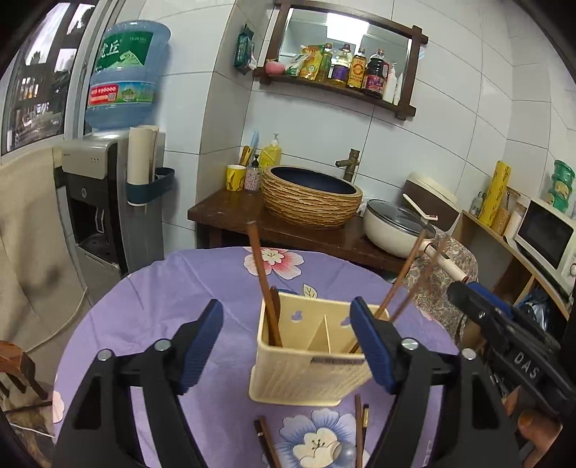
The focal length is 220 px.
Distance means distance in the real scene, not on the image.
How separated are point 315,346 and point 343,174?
3.095 feet

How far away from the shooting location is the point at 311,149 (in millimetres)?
995

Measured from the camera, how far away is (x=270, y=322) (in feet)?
0.700

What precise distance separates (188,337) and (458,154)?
133.9 centimetres

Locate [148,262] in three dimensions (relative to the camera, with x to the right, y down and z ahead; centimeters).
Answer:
(-58.0, 8.4, 79.3)

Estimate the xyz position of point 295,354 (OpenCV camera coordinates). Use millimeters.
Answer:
(7, 94, 169)

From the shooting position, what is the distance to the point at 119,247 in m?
0.587

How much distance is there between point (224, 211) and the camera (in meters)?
0.747

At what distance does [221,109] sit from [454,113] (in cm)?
114.0

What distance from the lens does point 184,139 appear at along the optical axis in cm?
65.6

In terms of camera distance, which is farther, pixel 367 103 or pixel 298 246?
pixel 367 103

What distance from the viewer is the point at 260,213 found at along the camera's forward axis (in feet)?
2.591

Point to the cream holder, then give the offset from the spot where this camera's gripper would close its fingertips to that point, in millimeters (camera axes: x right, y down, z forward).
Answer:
[306, 374], offset (19, 97, 61)

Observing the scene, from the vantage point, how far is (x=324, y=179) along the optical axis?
0.943 meters

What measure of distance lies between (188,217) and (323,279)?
50.8cm

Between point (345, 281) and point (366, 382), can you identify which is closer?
point (366, 382)

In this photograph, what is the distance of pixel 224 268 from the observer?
1.534 feet

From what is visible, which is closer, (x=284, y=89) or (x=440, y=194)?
(x=440, y=194)
